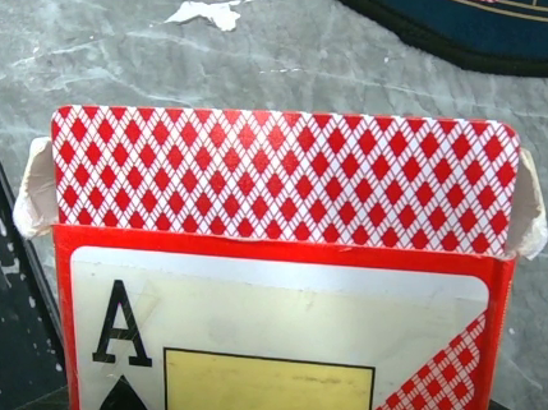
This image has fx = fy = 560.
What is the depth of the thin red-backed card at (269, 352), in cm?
8.2
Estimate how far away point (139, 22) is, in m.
0.269
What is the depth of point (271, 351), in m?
0.079
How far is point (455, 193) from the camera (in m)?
0.072
